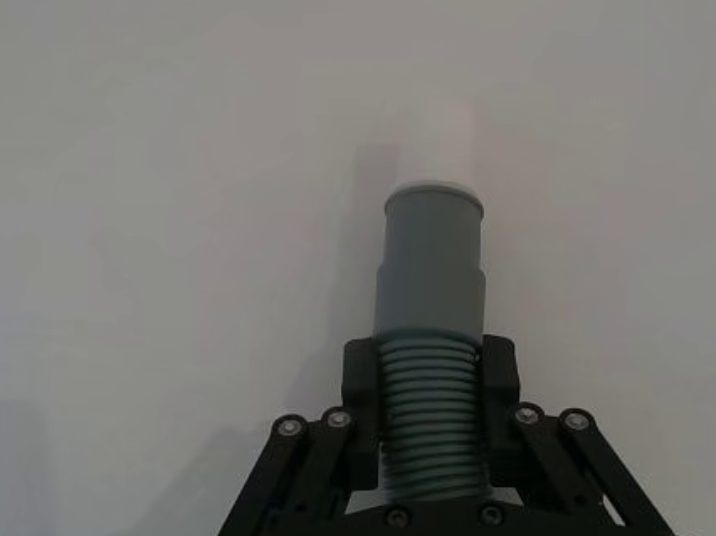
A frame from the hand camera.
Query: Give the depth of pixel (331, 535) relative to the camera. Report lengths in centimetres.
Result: 10.9 cm
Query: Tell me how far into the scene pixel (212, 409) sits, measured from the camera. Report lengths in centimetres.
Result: 17.1 cm
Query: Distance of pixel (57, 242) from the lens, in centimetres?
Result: 19.4 cm
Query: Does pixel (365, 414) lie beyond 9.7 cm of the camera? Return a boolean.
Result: true
